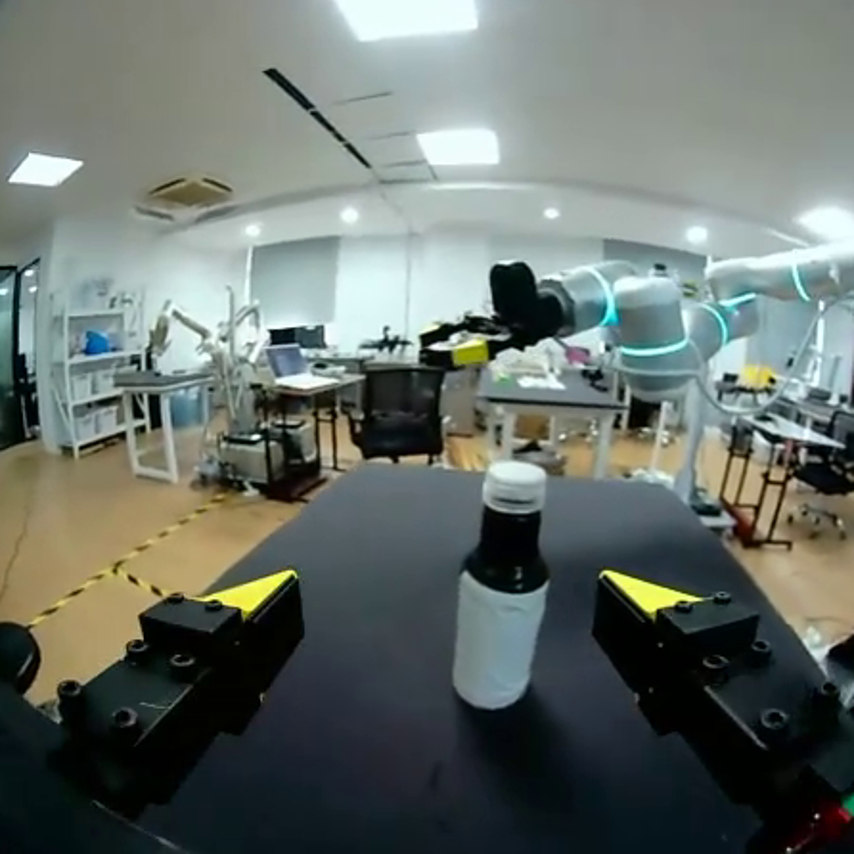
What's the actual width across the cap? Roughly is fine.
It measures about 37 mm.
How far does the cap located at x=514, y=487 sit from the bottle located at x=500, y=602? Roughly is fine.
Roughly 77 mm in a straight line.
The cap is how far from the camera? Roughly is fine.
Roughly 242 mm from the viewpoint.
